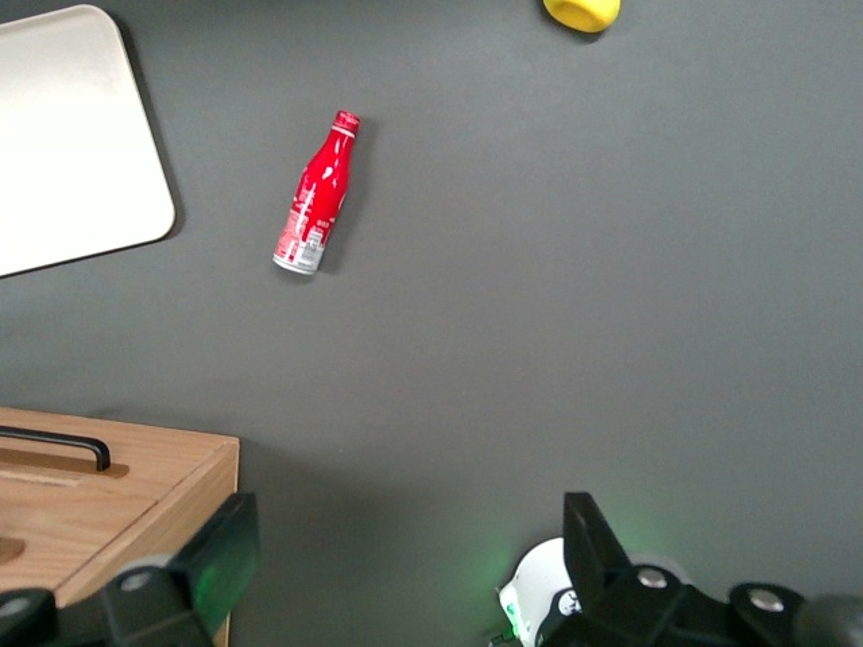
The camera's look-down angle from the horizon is 81 degrees.
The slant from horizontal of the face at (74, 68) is 1 degree.
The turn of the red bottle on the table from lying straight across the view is 68 degrees.
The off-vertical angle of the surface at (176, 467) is 2 degrees.
